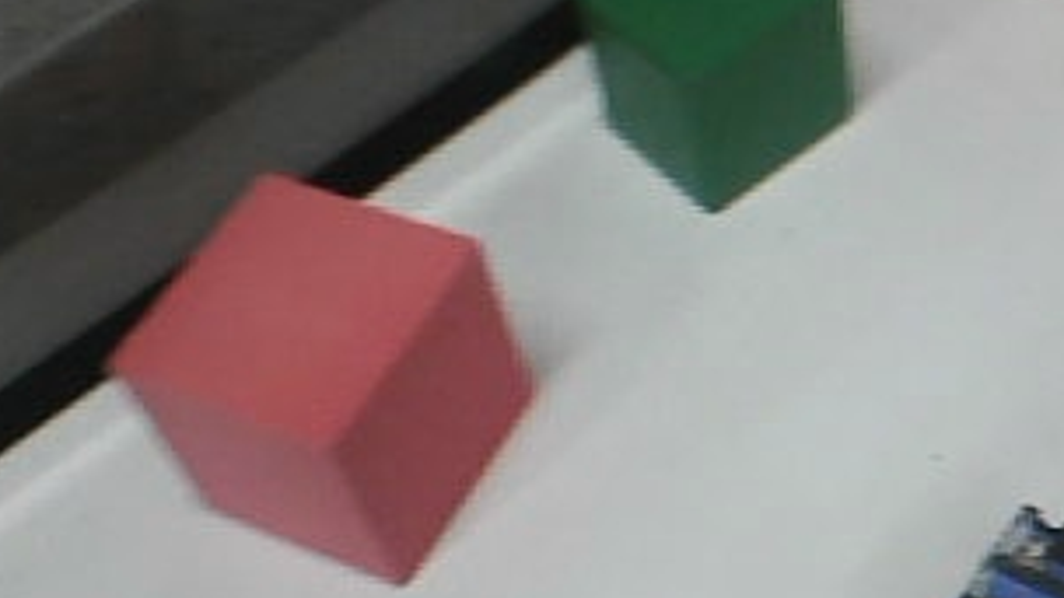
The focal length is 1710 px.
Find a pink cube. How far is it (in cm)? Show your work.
Location: (327, 365)
Opposite edges: (186, 267), (485, 467)
Size in the image = sqrt((485 - 186)^2 + (467 - 267)^2) = 360 px
Real size ≈ 8.1 cm
Distance = focal length * real size / size in the image = 1710 * 8.1 / 360 = 38.5 cm
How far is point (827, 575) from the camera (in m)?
0.39
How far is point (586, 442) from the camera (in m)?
0.42
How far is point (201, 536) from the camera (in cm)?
41.8
